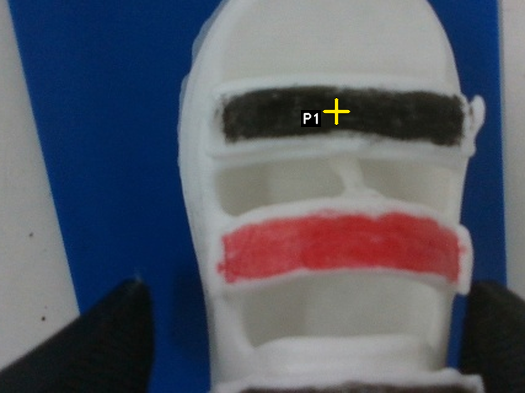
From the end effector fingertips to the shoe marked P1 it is 48 millimeters.
